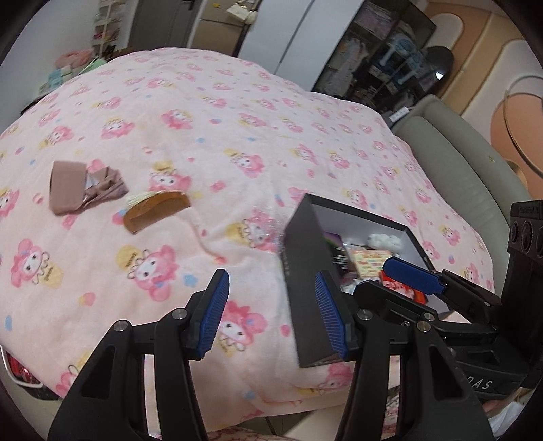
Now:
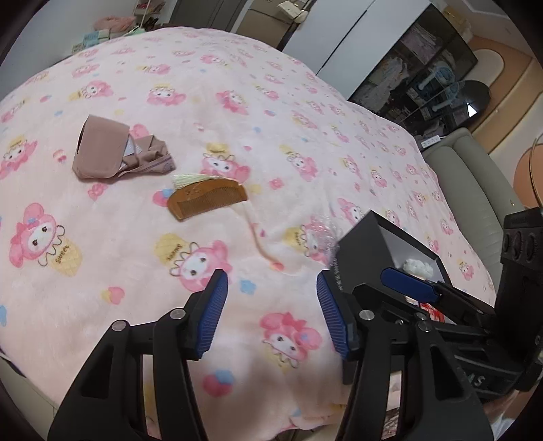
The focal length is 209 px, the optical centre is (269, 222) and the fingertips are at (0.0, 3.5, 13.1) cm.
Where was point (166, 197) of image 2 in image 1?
[122, 216]
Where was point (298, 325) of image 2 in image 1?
[243, 311]
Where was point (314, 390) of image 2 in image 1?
[267, 373]
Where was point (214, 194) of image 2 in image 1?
[161, 206]
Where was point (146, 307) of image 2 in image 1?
[111, 306]
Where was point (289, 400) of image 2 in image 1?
[239, 382]
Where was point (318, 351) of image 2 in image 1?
[263, 334]
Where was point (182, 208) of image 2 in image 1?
[134, 223]
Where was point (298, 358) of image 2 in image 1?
[245, 341]
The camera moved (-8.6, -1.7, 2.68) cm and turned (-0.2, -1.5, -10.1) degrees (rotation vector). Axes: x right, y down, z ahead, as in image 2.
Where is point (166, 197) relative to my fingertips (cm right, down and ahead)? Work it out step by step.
Match in image 1: (122, 216)
Lens distortion: too large to triangulate
Depth ≈ 25.4 cm
Right of the camera ≈ -13.7 cm
Down from the camera ≈ -3.3 cm
From the fingertips = (right, down, depth) - fingertips = (-13.7, -3.3, 25.4) - (0.0, 3.5, 13.1) = (-13.7, -6.8, 12.3) cm
Between the fingers? no
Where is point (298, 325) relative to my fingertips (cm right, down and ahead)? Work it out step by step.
Match in image 1: (243, 311)
Lens distortion: too large to triangulate
Depth ≈ 23.8 cm
Right of the camera ≈ 3.7 cm
Down from the camera ≈ 13.0 cm
From the fingertips = (right, down, depth) - fingertips = (3.7, 13.0, 23.8) - (0.0, 3.5, 13.1) = (3.7, 9.5, 10.7) cm
Between the fingers? no
